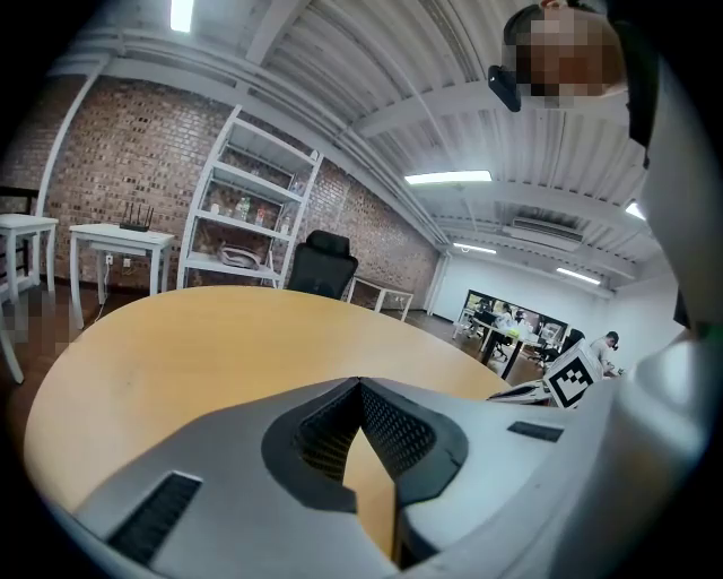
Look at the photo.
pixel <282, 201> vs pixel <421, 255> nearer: pixel <282, 201>
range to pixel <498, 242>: 3.82 m
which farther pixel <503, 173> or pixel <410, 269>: pixel <410, 269>
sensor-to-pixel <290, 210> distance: 1.99 m
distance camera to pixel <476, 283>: 4.67 m
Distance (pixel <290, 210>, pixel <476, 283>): 5.26 m
